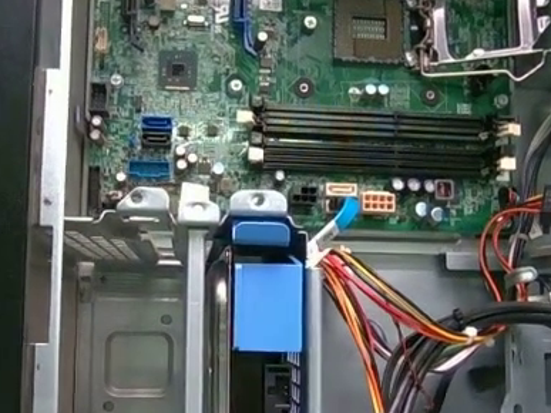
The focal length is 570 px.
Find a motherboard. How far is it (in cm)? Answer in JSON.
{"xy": [258, 42], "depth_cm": 32.3}
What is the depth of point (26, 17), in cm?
15.6
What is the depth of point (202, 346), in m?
0.174
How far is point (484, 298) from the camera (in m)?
0.343
